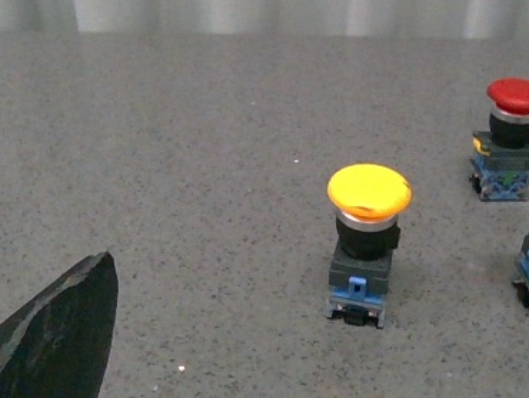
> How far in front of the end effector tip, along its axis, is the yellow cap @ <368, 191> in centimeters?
13.7
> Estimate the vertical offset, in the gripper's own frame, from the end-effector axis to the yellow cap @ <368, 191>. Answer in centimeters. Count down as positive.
7.8
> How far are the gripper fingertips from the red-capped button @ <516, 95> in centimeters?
28.9
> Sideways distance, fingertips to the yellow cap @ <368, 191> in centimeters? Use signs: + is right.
2.7
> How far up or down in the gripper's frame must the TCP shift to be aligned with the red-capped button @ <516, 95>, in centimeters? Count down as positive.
8.0
